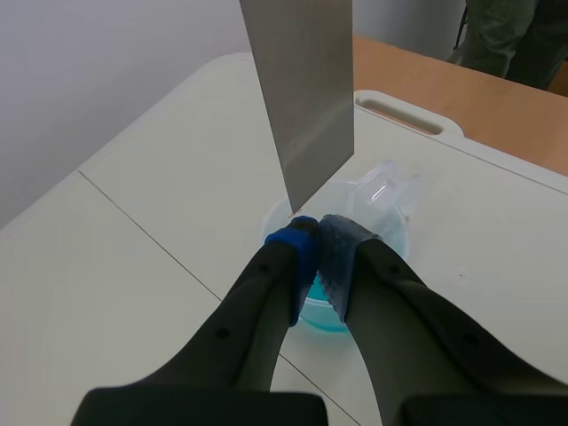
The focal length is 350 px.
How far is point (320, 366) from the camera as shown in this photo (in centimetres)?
25.6

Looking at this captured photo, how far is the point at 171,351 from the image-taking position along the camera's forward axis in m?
0.28

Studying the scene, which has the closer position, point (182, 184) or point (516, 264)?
point (516, 264)

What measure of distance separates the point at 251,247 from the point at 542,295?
23.1cm

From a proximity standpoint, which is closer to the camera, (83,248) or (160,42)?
(83,248)

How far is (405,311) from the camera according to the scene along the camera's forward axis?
0.262ft

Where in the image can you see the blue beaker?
(384, 198)

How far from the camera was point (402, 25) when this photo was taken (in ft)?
3.54

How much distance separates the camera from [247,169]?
0.37 m

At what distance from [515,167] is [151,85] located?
537 millimetres

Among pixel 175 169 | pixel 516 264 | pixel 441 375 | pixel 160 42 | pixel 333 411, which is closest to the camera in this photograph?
pixel 441 375

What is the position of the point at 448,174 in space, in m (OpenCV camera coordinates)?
(0.149, -0.042, 0.319)

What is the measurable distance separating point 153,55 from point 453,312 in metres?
0.61

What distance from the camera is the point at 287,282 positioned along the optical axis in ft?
0.33

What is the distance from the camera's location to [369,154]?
347mm

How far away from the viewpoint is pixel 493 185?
12.01 inches

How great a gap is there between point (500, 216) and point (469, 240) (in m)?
0.04

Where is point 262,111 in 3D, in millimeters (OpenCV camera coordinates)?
(-29, -128, 410)
